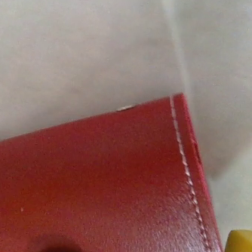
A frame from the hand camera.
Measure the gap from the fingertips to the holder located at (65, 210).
1.7 cm
